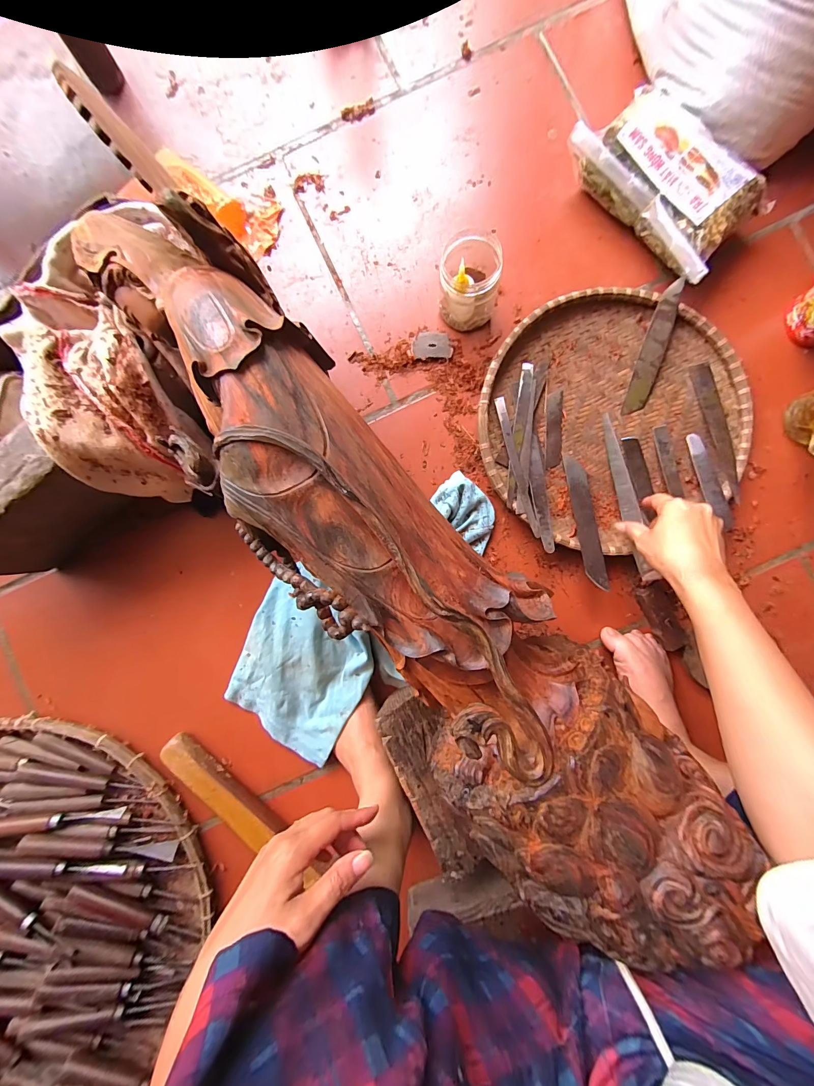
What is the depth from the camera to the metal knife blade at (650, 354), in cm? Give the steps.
Edges: (680, 278), (629, 414)
Real span across the view ~ 19.1 cm
Span in pixels = sqrt((680 - 629)**2 + (414 - 278)**2) = 145 px
Focal length ~ 360 px
Depth = focal length * real span / span in pixels = 360 * 19.1 / 145 = 47.4 cm
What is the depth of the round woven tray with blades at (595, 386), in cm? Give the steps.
Edges: (478, 421), (754, 422)
Real span across the view ~ 36.3 cm
Span in pixels = sqrt((754 - 478)**2 + (422 - 421)**2) = 276 px
Depth = focal length * real span / span in pixels = 360 * 36.3 / 276 = 47.3 cm
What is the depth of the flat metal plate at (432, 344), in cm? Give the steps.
Edges: (411, 348), (453, 348)
Real span across the view ~ 5.8 cm
Span in pixels = 453 - 411 = 42 px
Depth = focal length * real span / span in pixels = 360 * 5.8 / 42 = 49.7 cm
